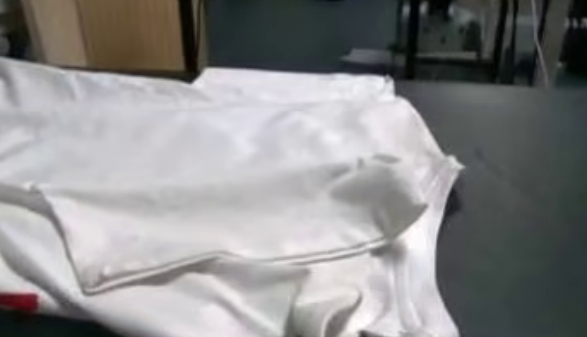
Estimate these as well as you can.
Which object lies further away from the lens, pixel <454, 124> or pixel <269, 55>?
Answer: Looks like pixel <269, 55>.
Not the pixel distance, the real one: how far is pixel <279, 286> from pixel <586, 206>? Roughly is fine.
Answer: It comes to 8 inches.
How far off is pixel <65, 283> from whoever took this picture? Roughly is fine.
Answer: It's 10 inches away.
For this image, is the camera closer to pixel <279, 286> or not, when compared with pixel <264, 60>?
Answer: yes
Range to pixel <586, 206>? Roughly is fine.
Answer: 13 inches or so.
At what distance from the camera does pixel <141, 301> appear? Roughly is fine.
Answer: 10 inches from the camera.
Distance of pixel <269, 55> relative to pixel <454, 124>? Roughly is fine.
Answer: approx 133 inches
